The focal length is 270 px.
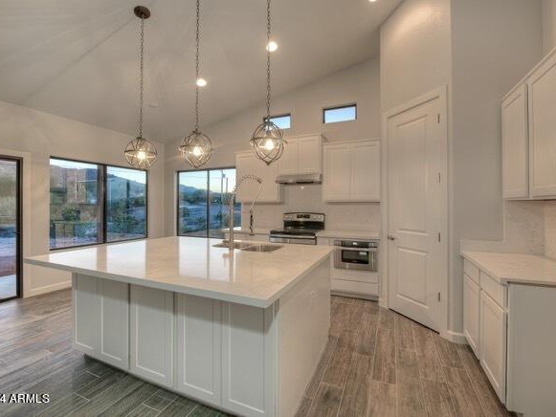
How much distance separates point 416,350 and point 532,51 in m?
2.94

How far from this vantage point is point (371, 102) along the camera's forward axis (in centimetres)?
435

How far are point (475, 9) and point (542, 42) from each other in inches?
26.2

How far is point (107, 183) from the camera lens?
498cm

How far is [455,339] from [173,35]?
4.53 meters

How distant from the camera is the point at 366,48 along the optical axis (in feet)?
13.3

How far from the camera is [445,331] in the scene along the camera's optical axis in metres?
2.63

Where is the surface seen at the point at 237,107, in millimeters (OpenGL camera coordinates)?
(-783, 1979, -5199)

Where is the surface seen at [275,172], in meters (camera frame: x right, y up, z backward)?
(-0.05, 0.63, -4.66)

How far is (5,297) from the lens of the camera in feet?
12.1

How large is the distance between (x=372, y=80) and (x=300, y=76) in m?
1.21

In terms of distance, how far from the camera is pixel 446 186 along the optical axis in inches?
104

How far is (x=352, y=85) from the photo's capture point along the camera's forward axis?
450 cm

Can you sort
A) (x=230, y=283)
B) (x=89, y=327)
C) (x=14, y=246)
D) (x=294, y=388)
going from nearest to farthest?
(x=230, y=283), (x=294, y=388), (x=89, y=327), (x=14, y=246)

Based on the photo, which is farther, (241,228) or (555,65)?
(241,228)

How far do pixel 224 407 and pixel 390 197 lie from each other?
9.21ft

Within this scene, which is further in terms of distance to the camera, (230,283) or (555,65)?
(555,65)

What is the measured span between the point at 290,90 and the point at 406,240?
3.43 m

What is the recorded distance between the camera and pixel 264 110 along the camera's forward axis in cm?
521

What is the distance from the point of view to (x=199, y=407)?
1761 millimetres

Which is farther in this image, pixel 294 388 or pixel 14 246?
pixel 14 246

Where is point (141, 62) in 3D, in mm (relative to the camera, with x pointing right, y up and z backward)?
(-1788, 1911, -3486)

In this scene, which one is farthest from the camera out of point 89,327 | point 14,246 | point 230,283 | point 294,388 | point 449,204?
point 14,246
